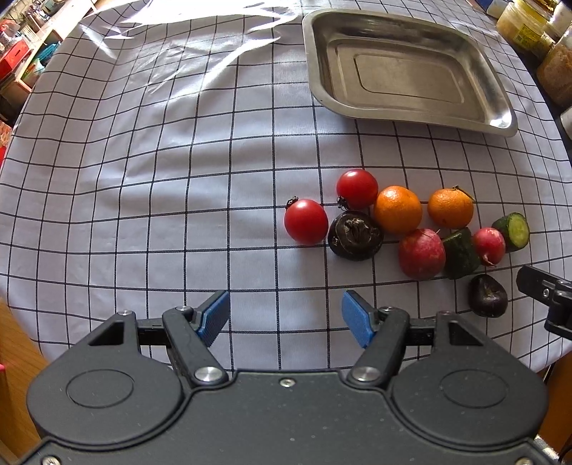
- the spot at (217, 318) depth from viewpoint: 11 centimetres
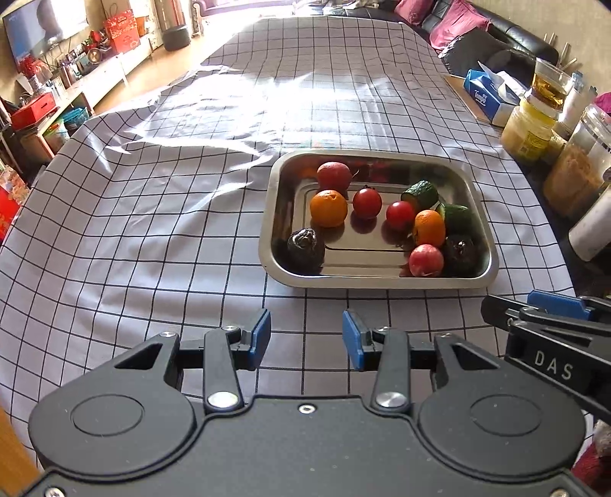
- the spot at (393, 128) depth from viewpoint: 41 centimetres
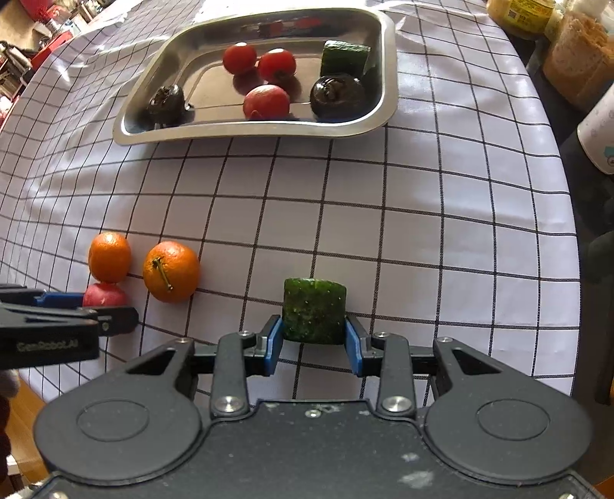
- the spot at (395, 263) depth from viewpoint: 18 centimetres
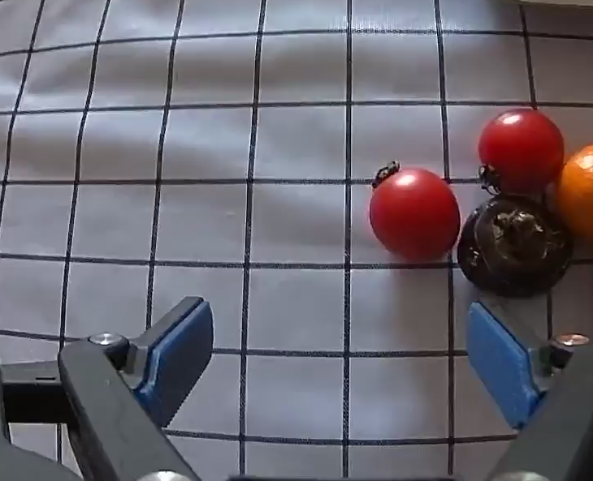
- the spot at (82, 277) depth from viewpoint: 26 centimetres
